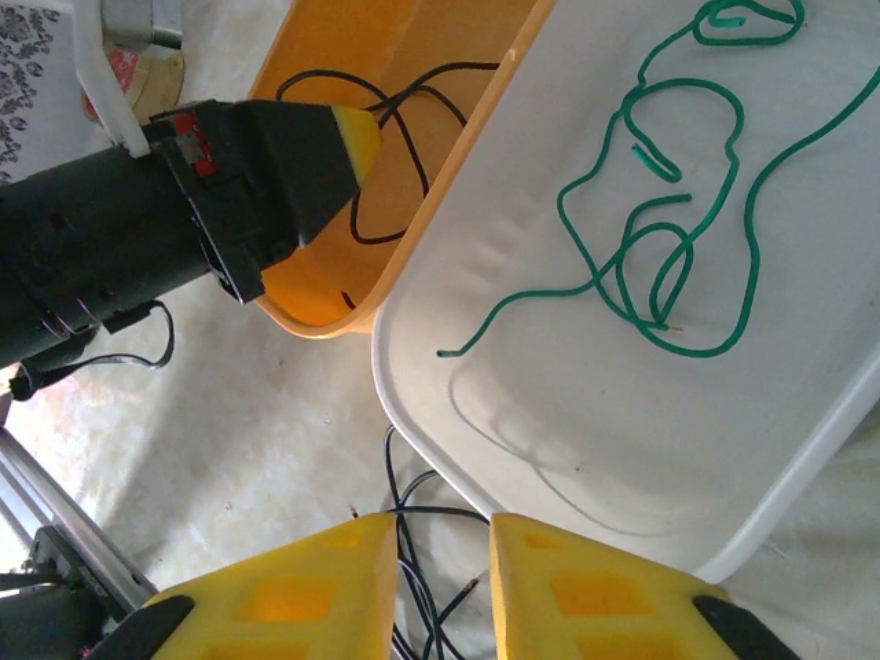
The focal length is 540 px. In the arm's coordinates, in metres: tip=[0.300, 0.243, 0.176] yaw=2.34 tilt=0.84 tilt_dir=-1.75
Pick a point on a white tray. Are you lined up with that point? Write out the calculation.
White tray: at (567, 422)
Spot straight below the gripper: (651, 484)
Error right in the picture ≈ -0.035 m
Error up in the picture ≈ 0.027 m
Picture right, in the arm's axes = (cos(yaw), sin(yaw)) = (cos(2.34), sin(2.34)) = (-0.696, 0.718)
Picture up, in the arm's axes = (-sin(yaw), cos(yaw)) = (-0.718, -0.696)
Move = error right * picture right + error up * picture up = -0.035 * (-0.696, 0.718) + 0.027 * (-0.718, -0.696) = (0.005, -0.044) m
Target = tip + move = (0.300, 0.243) + (0.005, -0.044) = (0.305, 0.199) m
Length of the move = sqrt(0.005^2 + (-0.044)^2) = 0.044 m
Lined up (within 0.02 m)? 0.044 >= 0.02, so no
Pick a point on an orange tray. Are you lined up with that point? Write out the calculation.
Orange tray: at (387, 41)
Spot straight below the gripper: (651, 484)
Error right in the picture ≈ -0.134 m
Error up in the picture ≈ 0.266 m
Picture right, in the arm's axes = (cos(yaw), sin(yaw)) = (cos(2.34), sin(2.34)) = (-0.696, 0.718)
Picture up, in the arm's axes = (-sin(yaw), cos(yaw)) = (-0.718, -0.696)
Move = error right * picture right + error up * picture up = -0.134 * (-0.696, 0.718) + 0.266 * (-0.718, -0.696) = (-0.098, -0.281) m
Target = tip + move = (0.300, 0.243) + (-0.098, -0.281) = (0.202, -0.038) m
Length of the move = sqrt((-0.098)^2 + (-0.281)^2) = 0.298 m
Lined up (within 0.02 m)? 0.298 >= 0.02, so no
